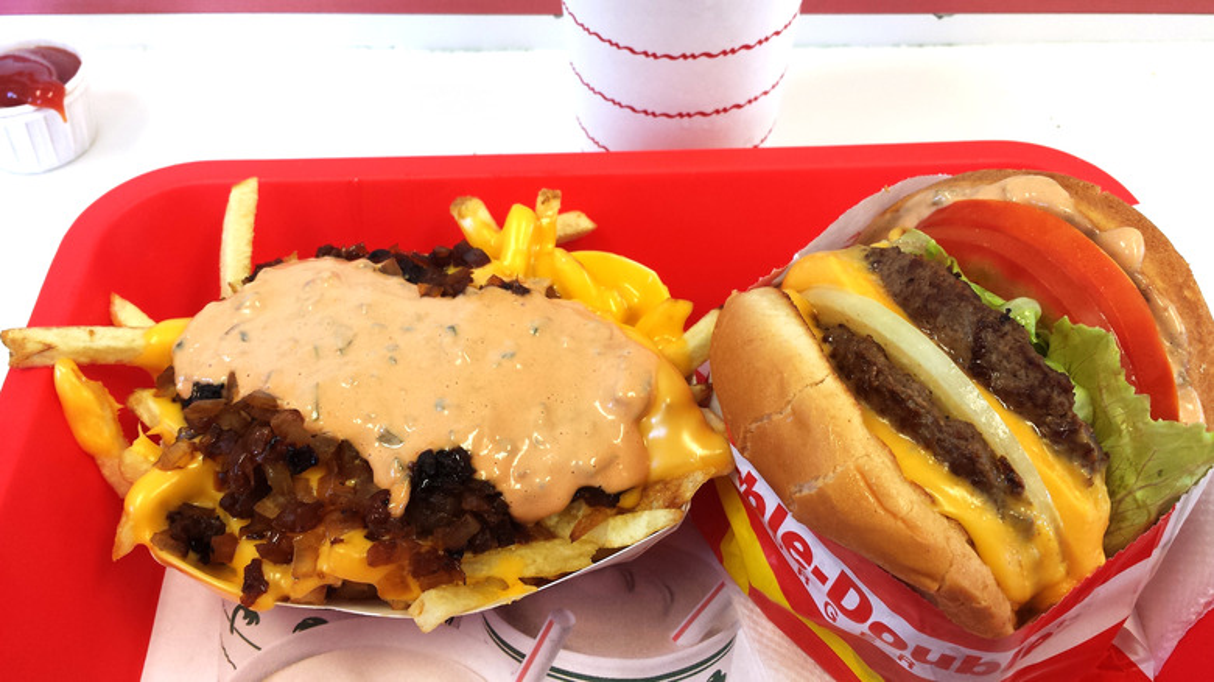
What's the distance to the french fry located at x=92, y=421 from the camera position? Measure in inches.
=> 14.1 inches
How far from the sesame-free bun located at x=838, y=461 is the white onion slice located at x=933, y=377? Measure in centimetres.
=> 3.2 centimetres
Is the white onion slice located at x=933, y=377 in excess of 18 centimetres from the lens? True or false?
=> true
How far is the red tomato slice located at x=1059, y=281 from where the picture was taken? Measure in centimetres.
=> 33.0 centimetres
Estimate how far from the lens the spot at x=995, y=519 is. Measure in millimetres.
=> 295 millimetres
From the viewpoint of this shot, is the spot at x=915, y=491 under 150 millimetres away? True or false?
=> false
